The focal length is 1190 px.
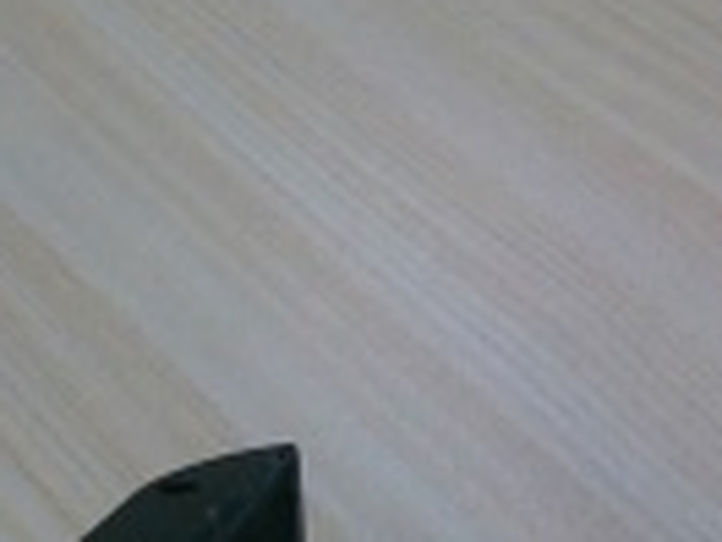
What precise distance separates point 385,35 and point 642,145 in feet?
0.165

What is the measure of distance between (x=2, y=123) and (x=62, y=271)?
34 millimetres

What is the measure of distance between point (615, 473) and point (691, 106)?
0.074m

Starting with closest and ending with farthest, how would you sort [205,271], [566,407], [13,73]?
[566,407] → [205,271] → [13,73]

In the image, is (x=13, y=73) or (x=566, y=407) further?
(x=13, y=73)

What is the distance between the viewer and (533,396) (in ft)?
0.544

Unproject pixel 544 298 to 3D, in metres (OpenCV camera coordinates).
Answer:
(0.027, 0.004, 0.177)

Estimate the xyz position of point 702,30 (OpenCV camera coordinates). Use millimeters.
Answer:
(61, -44, 212)

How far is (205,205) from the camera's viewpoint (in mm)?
195

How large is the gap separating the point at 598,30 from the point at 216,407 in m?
0.098

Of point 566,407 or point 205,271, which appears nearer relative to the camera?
point 566,407

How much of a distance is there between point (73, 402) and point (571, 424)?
6.7 centimetres

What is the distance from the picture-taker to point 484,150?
0.648ft

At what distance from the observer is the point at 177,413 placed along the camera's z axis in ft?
0.559

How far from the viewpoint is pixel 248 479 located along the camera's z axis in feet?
0.292

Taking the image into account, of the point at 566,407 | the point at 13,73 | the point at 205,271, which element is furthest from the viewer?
the point at 13,73

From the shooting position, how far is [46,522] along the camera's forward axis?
16.2 centimetres

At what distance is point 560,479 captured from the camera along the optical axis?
15.7 cm

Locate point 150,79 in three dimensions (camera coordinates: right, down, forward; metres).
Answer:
(-0.033, -0.031, 0.215)

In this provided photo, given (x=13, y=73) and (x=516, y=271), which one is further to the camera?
(x=13, y=73)

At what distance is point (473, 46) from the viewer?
0.214m

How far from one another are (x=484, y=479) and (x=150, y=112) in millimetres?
88

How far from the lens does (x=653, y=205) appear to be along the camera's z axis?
18.7 cm
